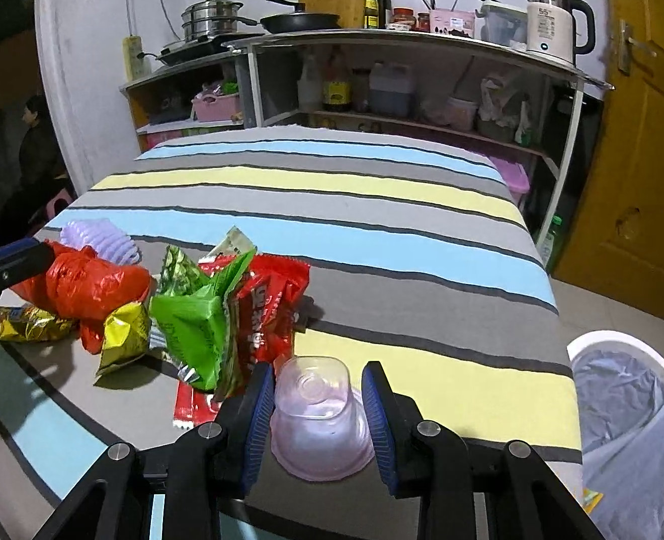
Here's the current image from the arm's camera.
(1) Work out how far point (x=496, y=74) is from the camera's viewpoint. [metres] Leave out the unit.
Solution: 0.746
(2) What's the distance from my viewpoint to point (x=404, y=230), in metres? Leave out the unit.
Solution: 0.236
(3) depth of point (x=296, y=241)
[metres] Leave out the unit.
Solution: 0.226
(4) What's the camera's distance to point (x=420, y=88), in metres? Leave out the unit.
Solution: 1.069
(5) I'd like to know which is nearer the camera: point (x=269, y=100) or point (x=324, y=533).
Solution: point (x=324, y=533)
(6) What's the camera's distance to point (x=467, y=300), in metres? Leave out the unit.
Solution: 0.178
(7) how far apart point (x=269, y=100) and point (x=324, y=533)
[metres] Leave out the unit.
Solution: 1.204
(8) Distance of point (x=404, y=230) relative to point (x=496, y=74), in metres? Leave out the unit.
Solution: 0.927
